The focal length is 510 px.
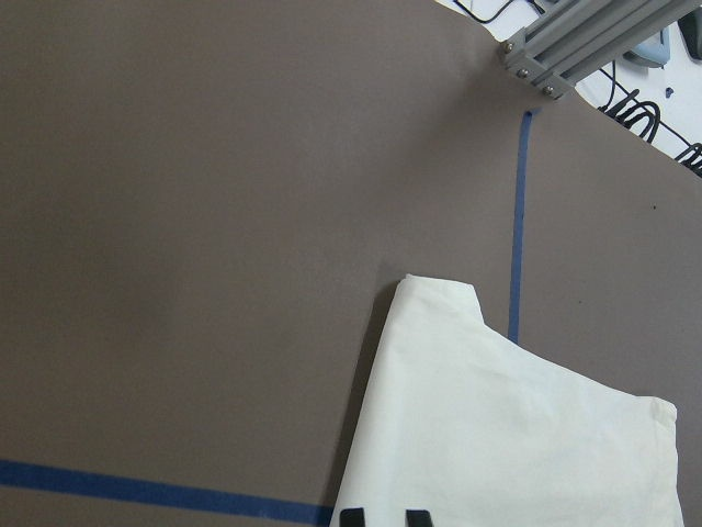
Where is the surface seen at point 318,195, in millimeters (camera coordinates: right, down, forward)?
(-21, -45, 327)

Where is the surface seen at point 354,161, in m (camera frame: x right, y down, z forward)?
(0.002, -0.071, 0.348)

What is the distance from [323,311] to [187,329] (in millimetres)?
80

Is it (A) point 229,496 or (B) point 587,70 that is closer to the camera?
(A) point 229,496

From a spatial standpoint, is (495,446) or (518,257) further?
(518,257)

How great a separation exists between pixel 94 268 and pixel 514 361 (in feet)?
0.931

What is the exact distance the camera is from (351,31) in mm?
376

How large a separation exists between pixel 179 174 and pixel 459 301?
0.667ft

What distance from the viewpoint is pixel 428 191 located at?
14.76 inches

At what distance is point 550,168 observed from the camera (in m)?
0.452

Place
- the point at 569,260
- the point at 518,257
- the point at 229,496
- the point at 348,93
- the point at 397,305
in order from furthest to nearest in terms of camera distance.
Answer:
1. the point at 569,260
2. the point at 518,257
3. the point at 348,93
4. the point at 397,305
5. the point at 229,496

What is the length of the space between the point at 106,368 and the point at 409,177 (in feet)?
0.761

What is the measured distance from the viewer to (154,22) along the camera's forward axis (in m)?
0.301

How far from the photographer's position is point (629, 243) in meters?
0.485

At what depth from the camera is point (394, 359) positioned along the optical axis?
32.3 cm

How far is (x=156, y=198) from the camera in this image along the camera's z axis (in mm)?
276

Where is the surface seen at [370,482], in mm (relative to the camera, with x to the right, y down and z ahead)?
(11, 124, 293)

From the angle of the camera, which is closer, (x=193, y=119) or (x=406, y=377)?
(x=193, y=119)

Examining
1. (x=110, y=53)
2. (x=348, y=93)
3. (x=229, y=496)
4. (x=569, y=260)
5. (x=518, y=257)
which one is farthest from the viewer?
(x=569, y=260)

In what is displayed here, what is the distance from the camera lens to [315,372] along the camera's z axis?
0.969ft

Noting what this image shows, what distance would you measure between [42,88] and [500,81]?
0.352 meters

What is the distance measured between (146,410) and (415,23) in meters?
0.347

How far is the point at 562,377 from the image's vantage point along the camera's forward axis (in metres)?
0.395
